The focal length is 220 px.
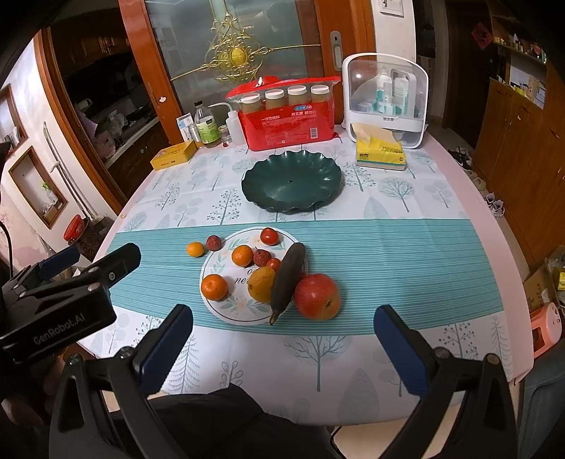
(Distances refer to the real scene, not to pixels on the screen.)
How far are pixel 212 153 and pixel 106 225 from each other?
1258mm

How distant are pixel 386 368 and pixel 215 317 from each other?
28.5 cm

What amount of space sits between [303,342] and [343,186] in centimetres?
36.4

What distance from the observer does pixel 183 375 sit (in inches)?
11.02

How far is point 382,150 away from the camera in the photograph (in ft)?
1.572

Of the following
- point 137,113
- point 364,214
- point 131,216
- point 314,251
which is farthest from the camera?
point 137,113

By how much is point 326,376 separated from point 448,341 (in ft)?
0.676

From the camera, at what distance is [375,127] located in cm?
51.2

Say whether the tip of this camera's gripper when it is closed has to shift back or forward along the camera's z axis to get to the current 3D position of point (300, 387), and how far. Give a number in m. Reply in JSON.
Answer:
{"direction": "forward", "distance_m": 0.126}

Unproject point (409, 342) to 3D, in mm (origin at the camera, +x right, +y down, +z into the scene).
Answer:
(55, 43, 74)

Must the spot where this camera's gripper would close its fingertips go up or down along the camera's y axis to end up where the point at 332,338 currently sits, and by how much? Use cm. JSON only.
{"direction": "down", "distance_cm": 10.5}

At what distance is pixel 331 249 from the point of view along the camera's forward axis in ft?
1.282

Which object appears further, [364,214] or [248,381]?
[364,214]

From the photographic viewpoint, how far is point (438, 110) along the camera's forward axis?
86.18 inches

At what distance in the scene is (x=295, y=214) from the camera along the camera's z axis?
459 millimetres

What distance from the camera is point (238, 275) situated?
0.388 metres

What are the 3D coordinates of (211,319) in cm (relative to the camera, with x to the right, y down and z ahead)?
(-12.3, 13.1, 34.1)

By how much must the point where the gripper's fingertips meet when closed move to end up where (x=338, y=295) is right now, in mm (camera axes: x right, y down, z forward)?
(78, 38, 163)

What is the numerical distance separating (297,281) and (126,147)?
5.750 feet

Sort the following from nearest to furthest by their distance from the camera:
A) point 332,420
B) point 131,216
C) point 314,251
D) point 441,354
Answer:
point 441,354 < point 332,420 < point 314,251 < point 131,216

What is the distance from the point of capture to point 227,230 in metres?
0.462

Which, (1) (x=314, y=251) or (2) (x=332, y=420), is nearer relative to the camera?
(2) (x=332, y=420)

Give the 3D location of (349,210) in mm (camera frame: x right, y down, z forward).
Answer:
(141, -69, 441)

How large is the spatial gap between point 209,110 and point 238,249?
2.061ft

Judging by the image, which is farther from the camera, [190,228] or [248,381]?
[190,228]

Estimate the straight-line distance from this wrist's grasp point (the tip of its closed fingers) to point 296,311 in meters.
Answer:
0.213

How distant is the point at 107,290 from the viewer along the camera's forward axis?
0.078 m
